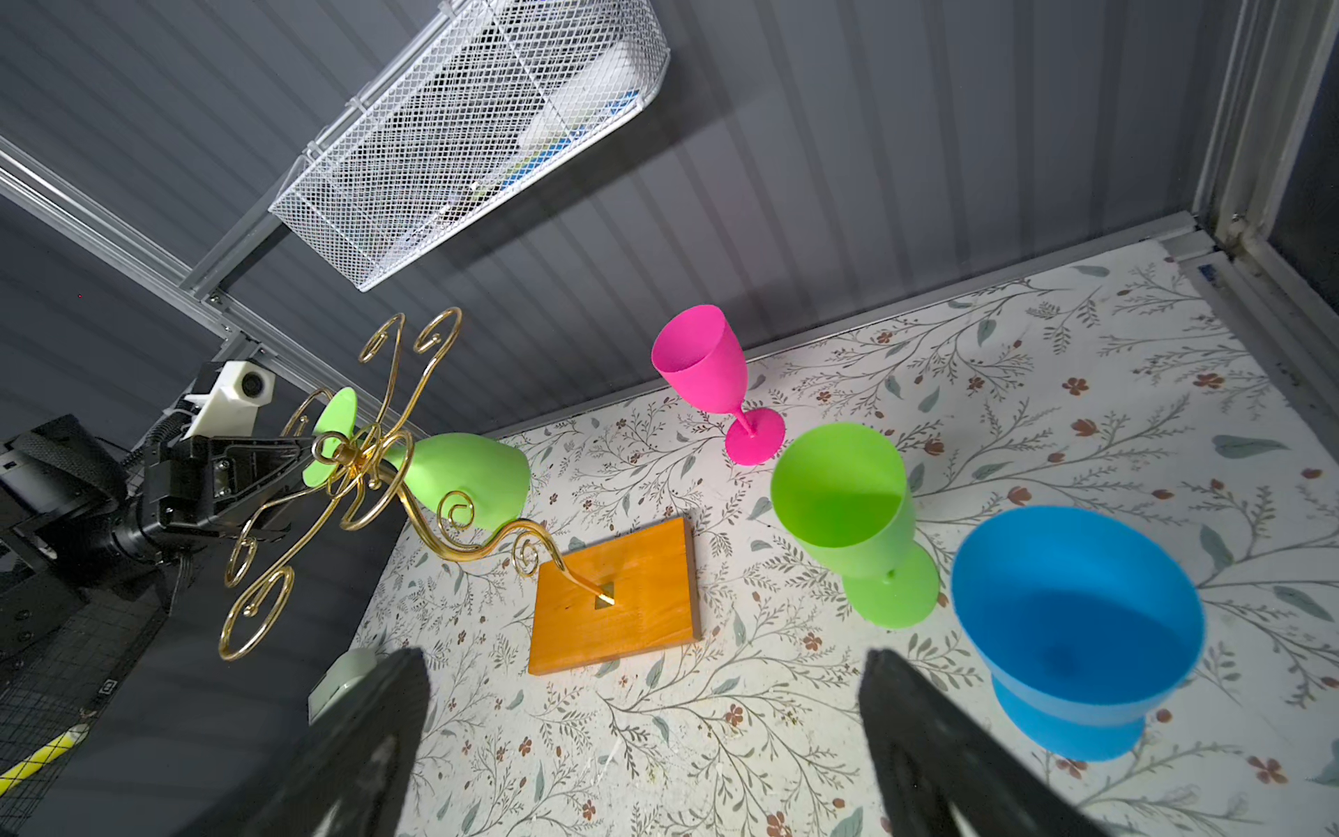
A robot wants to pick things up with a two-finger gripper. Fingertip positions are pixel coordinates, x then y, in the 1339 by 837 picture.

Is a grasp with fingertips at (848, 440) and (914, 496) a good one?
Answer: No

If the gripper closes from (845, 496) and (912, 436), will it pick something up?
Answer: Yes

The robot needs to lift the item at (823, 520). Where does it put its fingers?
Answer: [[795, 555], [925, 490]]

